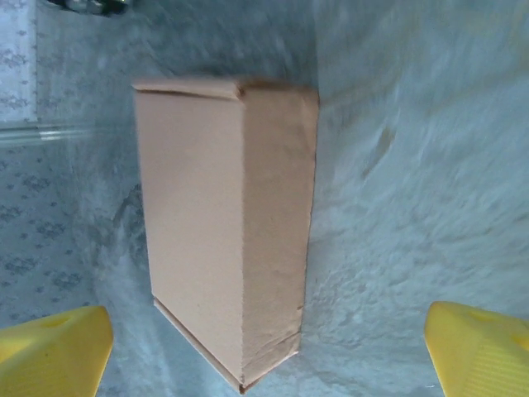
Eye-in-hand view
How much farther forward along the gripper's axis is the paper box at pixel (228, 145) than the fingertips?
5.7 cm more.

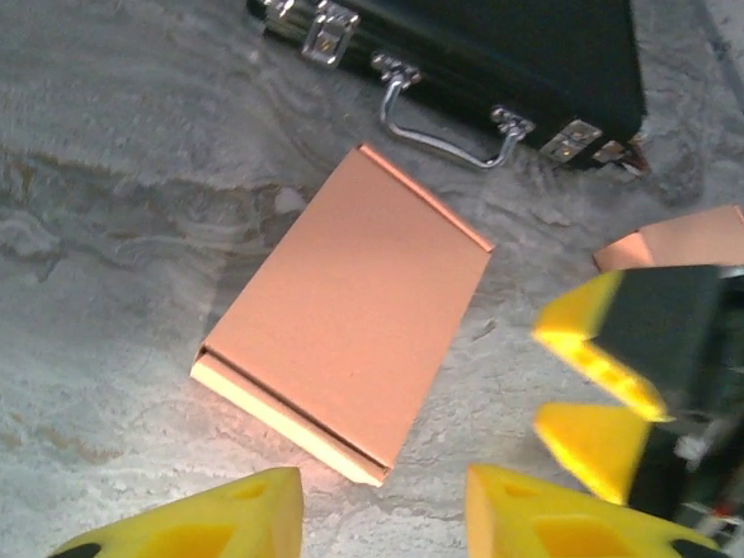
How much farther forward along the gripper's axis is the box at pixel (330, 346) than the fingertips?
13.4 cm more.

